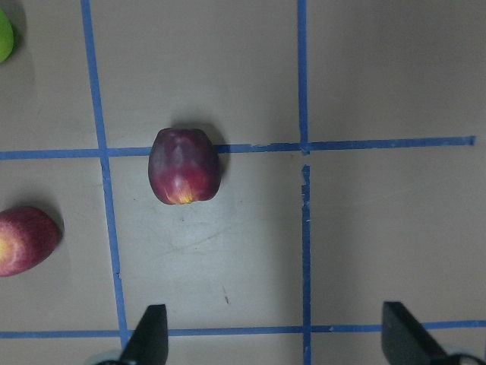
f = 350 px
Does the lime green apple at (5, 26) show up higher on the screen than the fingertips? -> yes
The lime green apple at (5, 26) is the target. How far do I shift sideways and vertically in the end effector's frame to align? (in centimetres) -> 26.8 centimetres to the left / 19.9 centimetres up
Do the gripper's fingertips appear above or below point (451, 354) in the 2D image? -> above
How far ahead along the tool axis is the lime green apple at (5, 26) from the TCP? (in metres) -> ~0.232 metres
